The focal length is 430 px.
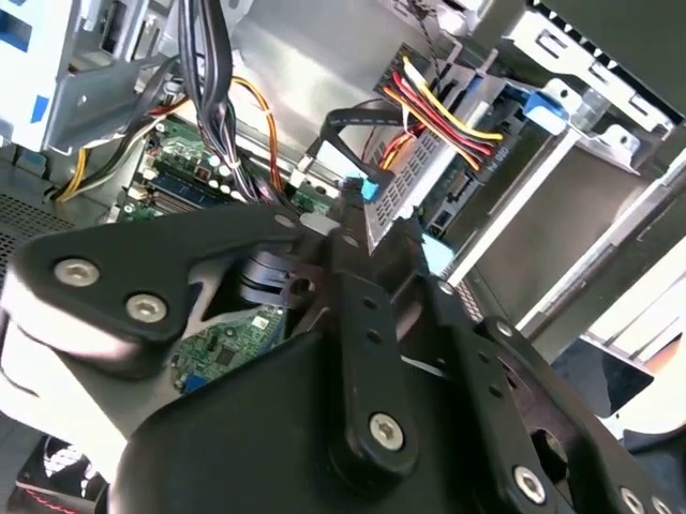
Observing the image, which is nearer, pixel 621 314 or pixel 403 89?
pixel 403 89

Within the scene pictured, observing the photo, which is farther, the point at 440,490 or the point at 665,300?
the point at 665,300

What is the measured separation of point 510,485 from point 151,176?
0.996 ft

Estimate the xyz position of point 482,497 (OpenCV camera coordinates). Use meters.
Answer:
(0.022, 0.038, 0.065)

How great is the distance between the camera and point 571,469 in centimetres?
8.6

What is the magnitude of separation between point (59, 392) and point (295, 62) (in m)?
0.286

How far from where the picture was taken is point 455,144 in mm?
179

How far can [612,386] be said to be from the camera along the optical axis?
1.523 ft

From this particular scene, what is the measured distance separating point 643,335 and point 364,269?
458 mm

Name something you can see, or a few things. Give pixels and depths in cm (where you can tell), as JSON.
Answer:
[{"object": "disk", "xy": [413, 197], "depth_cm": 20.2}, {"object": "small black-and-blue wire plug", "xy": [369, 189]}]

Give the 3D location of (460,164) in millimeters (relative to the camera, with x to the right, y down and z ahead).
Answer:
(55, -42, 195)

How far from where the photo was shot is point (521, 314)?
0.249 m

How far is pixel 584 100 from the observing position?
17.7 centimetres

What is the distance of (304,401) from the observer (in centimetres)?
7.0

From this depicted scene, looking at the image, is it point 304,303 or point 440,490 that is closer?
point 440,490

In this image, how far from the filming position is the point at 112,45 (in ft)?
0.937

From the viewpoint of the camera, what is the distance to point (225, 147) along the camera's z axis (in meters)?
0.249

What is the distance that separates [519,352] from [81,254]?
101 mm
